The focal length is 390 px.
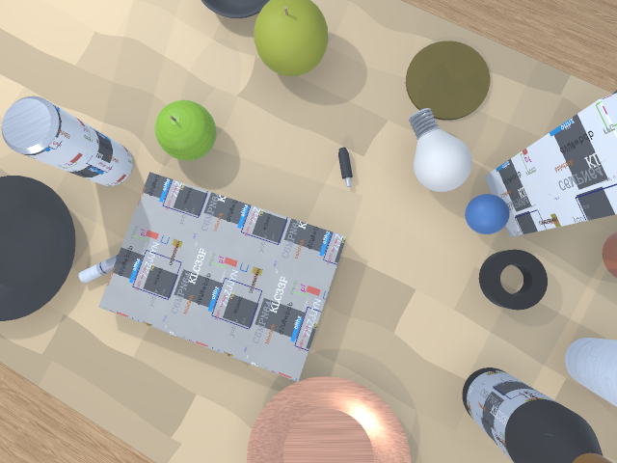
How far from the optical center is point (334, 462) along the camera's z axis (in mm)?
413

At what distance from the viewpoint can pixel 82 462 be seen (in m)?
1.22

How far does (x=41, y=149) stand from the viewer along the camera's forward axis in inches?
13.40

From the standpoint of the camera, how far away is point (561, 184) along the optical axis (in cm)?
31.1

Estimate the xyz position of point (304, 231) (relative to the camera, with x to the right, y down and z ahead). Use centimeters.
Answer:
(-0.5, 0.1, 41.8)

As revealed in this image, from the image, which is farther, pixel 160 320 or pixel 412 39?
pixel 412 39

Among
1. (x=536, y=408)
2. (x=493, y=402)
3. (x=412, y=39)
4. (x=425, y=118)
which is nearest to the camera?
(x=536, y=408)

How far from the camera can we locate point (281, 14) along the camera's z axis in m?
0.40

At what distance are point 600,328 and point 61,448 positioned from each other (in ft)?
4.85

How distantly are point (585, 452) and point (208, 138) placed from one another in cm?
41.7

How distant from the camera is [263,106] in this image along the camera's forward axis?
467 mm

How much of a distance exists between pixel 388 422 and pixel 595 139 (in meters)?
0.32

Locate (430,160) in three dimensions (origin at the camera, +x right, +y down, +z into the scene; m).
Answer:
(0.122, -0.071, 0.392)

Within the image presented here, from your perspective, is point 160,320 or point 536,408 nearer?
point 536,408

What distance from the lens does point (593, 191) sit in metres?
0.28

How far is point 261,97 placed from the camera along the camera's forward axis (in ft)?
1.54

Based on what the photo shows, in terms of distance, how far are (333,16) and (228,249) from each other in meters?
0.31

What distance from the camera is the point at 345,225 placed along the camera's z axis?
1.457 ft

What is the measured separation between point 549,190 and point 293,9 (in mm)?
298

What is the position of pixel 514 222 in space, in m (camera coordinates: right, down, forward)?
(0.215, -0.010, 0.408)

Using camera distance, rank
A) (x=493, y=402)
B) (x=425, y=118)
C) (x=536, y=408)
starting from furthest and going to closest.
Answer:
(x=425, y=118) > (x=493, y=402) > (x=536, y=408)

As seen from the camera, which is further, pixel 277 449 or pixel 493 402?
pixel 277 449

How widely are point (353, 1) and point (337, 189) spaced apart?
0.23 m
